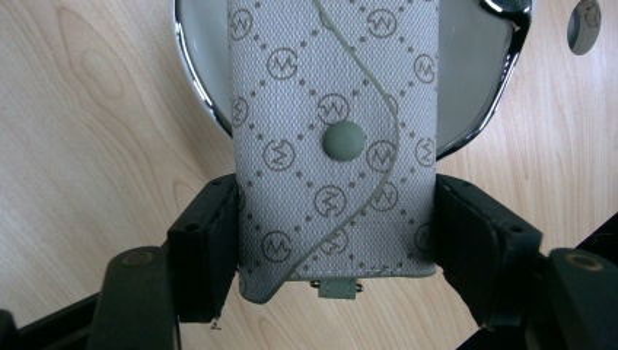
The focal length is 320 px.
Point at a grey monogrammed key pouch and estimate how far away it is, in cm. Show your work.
Location: (335, 146)
Endpoints: (236, 150), (433, 150)
Size in the image = 433 - 236 = 197 px
True size ≈ 5.3 cm
Distance = focal length · true size / size in the image = 320 · 5.3 / 197 = 8.6 cm
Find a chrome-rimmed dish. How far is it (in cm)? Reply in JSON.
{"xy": [200, 88], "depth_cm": 11.3}
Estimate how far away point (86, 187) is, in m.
0.167
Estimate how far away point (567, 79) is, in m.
0.303
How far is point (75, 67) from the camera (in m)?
0.154
